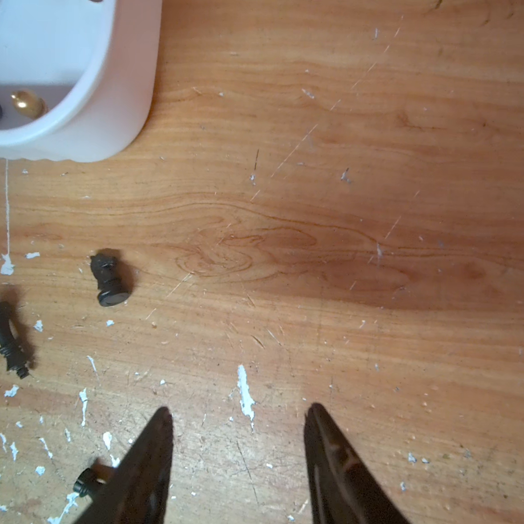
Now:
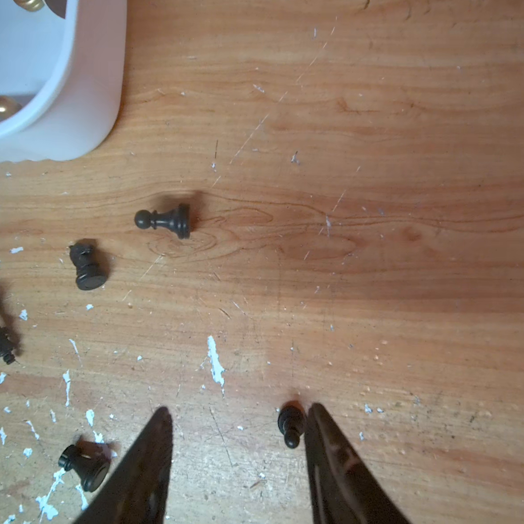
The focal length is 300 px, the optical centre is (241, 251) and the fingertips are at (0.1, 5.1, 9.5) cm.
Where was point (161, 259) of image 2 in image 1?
[190, 277]
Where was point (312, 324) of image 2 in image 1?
[355, 361]
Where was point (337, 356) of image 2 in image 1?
[381, 399]
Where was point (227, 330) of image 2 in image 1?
[259, 360]
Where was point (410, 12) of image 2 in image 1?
[489, 16]
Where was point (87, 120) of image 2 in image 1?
[117, 122]
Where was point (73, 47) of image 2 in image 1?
[109, 44]
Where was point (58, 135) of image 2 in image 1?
[87, 138]
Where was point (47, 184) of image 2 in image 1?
[68, 186]
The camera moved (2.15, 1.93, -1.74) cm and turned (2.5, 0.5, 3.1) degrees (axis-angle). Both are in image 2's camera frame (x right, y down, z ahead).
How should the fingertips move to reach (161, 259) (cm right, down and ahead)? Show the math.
Same point in image 1: (190, 277)
Lens distortion: small
With the camera's turn undone = (190, 277) rotated by (-2.5, -0.5, -3.1) degrees = (189, 293)
Disparity in y = 293 - 259 = 34 px
Pixels from centre = 293 - 251 = 42 px
Depth = (focal length * move down - pixels from centre * move ahead) / disparity = (300 * 1.93 - 42 * (-1.74)) / 34 = (579 - (-73.08)) / 34 = 652.08 / 34 = 19.2 cm
Right of the camera = (x - centre x) * depth / focal length = (161 - 241) * 19.2 / 300 = -5.1 cm
Down from the camera = (y - centre y) * depth / focal length = (259 - 251) * 19.2 / 300 = 0.5 cm
Offset = (right, down, depth) - fingertips = (-5.1, 0.5, 19.2) - (0.1, 5.1, 9.5) = (-5.2, -4.6, 9.7) cm
Between the fingers? no
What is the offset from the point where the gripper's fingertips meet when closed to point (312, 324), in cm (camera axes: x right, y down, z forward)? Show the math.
Same point in image 1: (355, 361)
Lens distortion: small
With the camera's turn undone = (355, 361) rotated by (-2.5, -0.5, -3.1) degrees = (360, 369)
Disparity in x = 360 - 312 = 48 px
Pixels from centre = 360 - 241 = 119 px
Depth = (focal length * move right - pixels from centre * move ahead) / disparity = (300 * 2.15 - 119 * (-1.74)) / 48 = (645 - (-207.06)) / 48 = 852.06 / 48 = 17.8 cm
Right of the camera ≈ 4.3 cm
Down from the camera ≈ 4.0 cm
Offset = (right, down, depth) - fingertips = (4.3, 4.0, 17.8) - (0.1, 5.1, 9.5) = (4.2, -1.1, 8.3) cm
Between the fingers? no
